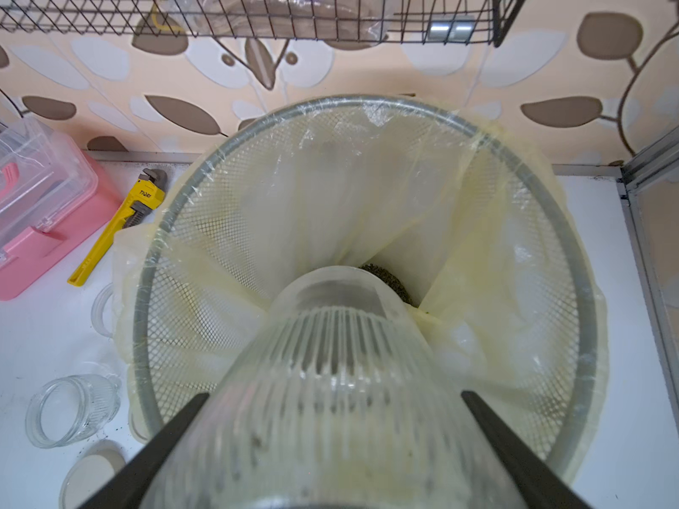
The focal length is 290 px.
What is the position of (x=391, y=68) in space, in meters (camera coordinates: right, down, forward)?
(0.068, -0.228, 0.373)

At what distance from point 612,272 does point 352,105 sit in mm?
455

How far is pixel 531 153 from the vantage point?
7.25 inches

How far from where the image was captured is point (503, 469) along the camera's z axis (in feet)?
0.225

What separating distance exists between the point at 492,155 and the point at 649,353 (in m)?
0.405

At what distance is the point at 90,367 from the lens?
0.450 metres

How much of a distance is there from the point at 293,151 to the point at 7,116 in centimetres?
70.3

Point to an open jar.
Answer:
[327,397]

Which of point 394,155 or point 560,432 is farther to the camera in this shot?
point 394,155

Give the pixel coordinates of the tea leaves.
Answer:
(389, 283)

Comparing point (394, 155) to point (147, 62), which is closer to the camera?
point (394, 155)

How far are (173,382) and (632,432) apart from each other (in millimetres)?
513

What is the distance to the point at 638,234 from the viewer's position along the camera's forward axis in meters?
0.451

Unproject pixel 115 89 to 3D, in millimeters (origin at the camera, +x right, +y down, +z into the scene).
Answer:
(-364, -250, 447)

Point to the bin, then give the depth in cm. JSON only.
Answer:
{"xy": [357, 100], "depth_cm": 21.4}

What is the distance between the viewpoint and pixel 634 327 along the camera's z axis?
39.8cm

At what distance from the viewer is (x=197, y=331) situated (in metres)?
0.207

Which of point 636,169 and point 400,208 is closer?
point 400,208

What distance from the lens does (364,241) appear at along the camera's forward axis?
0.321 metres

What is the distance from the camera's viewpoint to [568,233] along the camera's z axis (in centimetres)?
16.8
